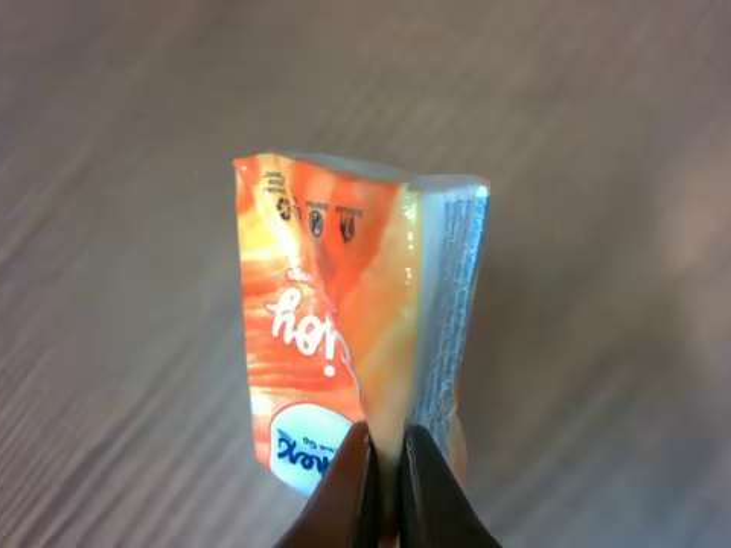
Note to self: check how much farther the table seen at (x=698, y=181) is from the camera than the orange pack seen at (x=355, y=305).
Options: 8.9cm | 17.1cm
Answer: 8.9cm
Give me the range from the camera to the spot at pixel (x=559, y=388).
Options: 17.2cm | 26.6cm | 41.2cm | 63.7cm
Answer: 17.2cm
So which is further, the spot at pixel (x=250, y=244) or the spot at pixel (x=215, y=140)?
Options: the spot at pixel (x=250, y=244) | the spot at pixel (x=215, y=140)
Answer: the spot at pixel (x=215, y=140)
